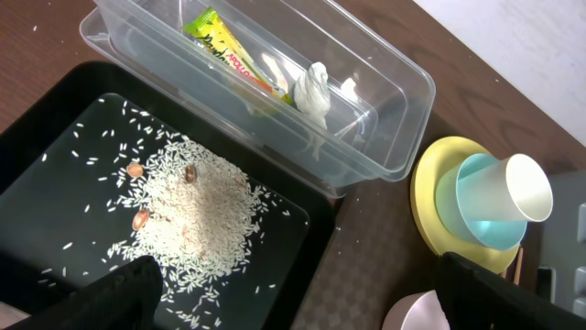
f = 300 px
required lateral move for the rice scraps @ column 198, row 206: Left
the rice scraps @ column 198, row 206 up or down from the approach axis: Down
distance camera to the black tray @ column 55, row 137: 26.1 cm
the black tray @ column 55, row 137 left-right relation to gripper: Left
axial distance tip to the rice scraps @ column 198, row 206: 16.9 cm
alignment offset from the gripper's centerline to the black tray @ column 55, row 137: 21.2 cm to the left; 2.0 cm down
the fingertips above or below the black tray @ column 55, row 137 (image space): Below
